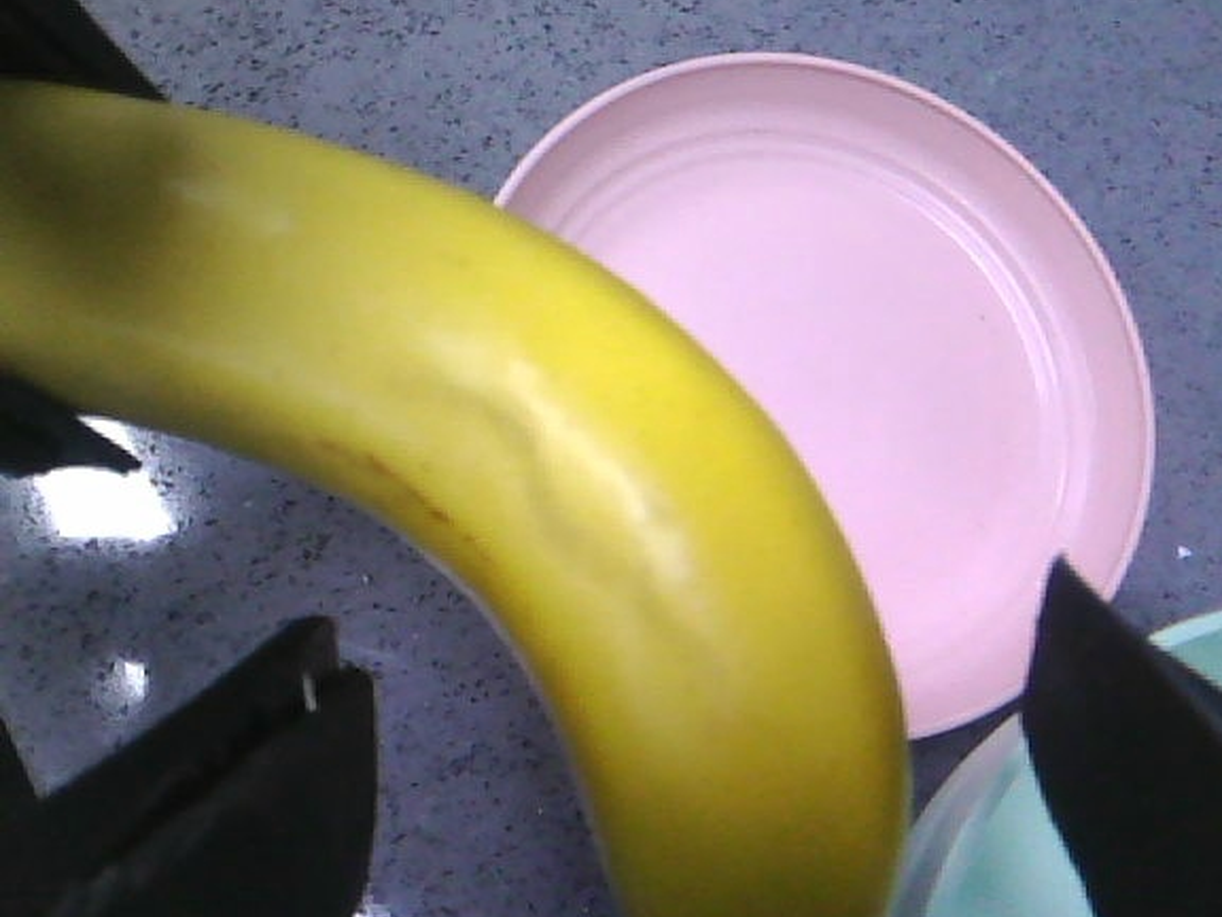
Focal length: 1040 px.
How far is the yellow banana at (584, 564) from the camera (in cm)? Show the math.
Physical span ≈ 12.7 cm
Edges: (41, 85), (900, 844)
Span in the image = √((900 - 41)² + (844 - 85)²) = 1146 px
Distance from the camera = focal length · physical span / span in the image = 1040 · 12.7 / 1146 = 11.5 cm
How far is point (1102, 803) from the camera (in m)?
0.099
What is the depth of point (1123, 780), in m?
0.095
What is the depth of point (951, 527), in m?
0.302
